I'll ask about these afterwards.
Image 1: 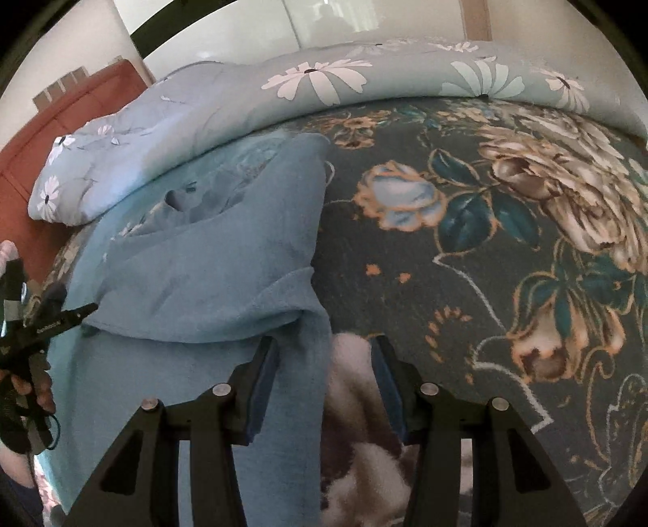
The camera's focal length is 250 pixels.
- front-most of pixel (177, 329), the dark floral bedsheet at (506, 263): The dark floral bedsheet at (506, 263).
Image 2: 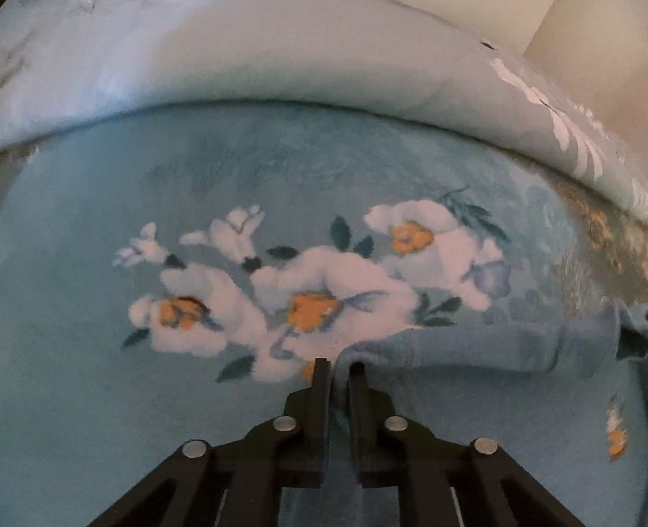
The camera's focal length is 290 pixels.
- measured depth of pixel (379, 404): 8 centimeters.
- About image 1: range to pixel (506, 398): 9 centimeters.
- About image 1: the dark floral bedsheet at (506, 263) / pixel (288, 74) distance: 45 centimeters.
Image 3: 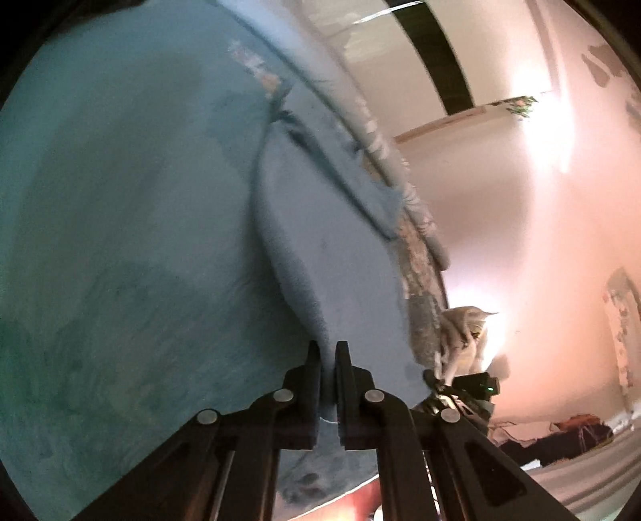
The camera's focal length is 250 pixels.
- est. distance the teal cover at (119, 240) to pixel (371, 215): 32 centimeters.
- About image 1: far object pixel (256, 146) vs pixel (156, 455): Pixel (256, 146).
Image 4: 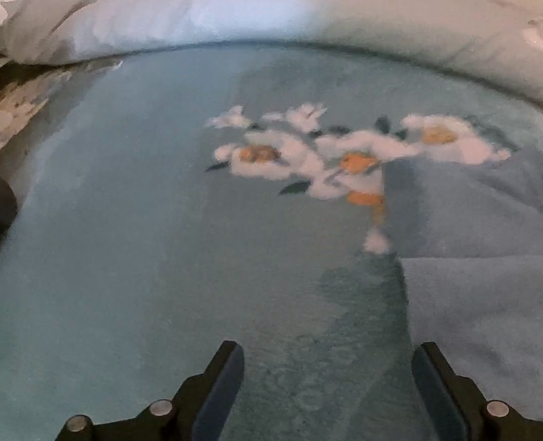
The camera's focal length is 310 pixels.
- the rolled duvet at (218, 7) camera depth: 30 centimeters.
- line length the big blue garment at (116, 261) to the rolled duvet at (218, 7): 30 centimeters.
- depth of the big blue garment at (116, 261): 16 centimeters.
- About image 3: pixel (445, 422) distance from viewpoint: 6 centimeters.
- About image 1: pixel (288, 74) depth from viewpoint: 34 centimeters.
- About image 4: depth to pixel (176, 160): 20 centimeters.
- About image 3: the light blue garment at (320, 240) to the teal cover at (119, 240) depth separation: 12 centimeters.
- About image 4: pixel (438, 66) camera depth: 28 centimeters.
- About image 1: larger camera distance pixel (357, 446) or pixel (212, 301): Pixel (212, 301).
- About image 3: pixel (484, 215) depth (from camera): 215 centimeters.
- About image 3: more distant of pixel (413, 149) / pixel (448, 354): Pixel (413, 149).
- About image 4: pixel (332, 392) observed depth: 11 centimeters.
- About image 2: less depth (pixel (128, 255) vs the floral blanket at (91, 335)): The floral blanket at (91, 335).
